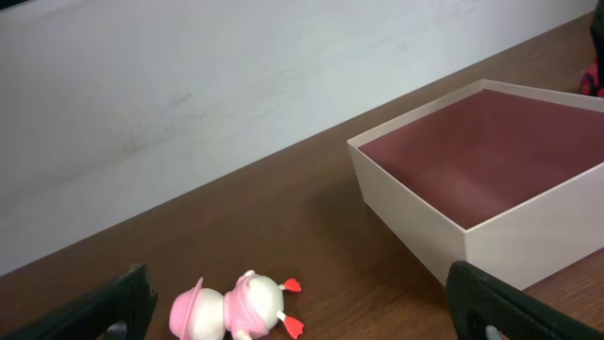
Question: I want to know how far the pink duck toy is from the camera. [inches] Tell me briefly.
Answer: 10.6 in or so.

Question: Is the pink duck toy sitting left or right of the fingertips? Tell me briefly.
Answer: My answer: left.

Question: How far up or down in the gripper frame must the TCP shift to be aligned with the pink duck toy? [inches] Tell me briefly.
Answer: 6.3 in down.

